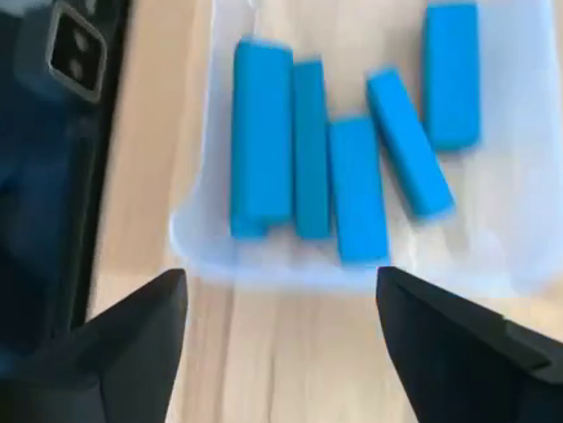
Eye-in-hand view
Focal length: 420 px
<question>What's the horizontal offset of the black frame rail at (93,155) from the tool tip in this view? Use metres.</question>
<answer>left 0.106</answer>
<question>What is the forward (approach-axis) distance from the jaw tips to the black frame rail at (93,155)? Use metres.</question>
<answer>0.173</answer>
